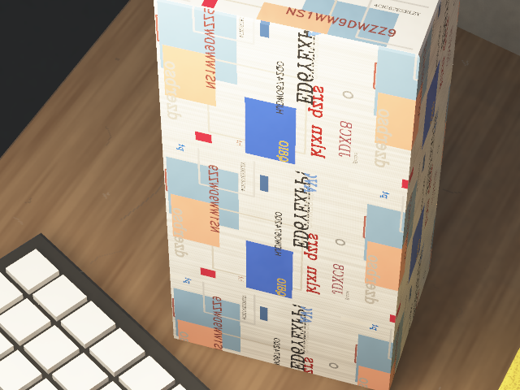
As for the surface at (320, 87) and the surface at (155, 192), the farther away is the surface at (155, 192).
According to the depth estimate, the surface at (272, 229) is 66.7 cm from the camera.
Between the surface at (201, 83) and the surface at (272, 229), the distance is 7.4 cm.
